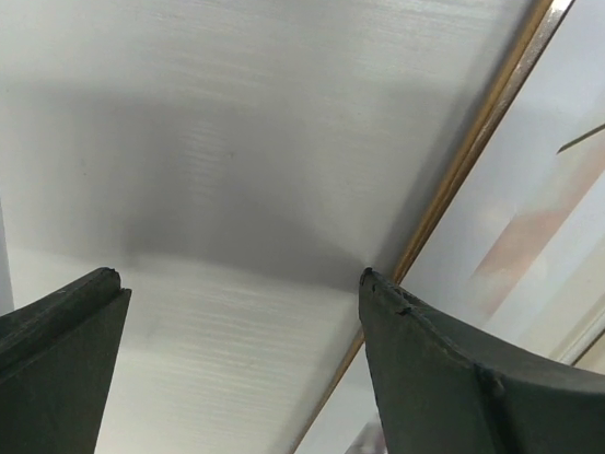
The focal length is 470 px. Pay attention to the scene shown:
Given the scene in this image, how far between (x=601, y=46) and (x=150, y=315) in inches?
5.83

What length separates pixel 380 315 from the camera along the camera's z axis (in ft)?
0.414

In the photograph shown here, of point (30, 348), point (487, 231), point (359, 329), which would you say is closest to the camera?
point (30, 348)

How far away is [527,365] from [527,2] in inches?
3.08

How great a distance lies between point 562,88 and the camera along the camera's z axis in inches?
4.61

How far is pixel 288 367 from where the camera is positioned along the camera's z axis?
0.555ft

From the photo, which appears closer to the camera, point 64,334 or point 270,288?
point 64,334

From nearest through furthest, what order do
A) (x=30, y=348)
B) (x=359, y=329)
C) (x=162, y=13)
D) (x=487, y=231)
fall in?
(x=30, y=348) < (x=162, y=13) < (x=487, y=231) < (x=359, y=329)

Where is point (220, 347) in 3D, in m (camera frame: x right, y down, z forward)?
(-0.029, 0.043, 0.167)

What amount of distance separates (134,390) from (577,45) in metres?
0.180

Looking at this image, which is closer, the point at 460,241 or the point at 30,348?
the point at 30,348

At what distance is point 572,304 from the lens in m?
0.146

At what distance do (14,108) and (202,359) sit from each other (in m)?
0.104

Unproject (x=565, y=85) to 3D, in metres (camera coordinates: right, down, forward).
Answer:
(0.061, -0.033, 0.117)

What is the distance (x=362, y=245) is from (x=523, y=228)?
1.71 inches

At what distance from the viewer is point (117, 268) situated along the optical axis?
5.99 inches

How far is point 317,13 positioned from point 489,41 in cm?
4.0

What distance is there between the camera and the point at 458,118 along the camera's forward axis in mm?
122

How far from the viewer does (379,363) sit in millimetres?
126

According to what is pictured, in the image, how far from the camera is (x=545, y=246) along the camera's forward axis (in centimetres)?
13.8

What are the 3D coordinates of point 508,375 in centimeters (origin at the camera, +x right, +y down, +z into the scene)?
(2.9, 2.2, 7.1)

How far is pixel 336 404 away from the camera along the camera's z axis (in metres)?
0.176

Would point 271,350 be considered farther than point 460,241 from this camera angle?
Yes
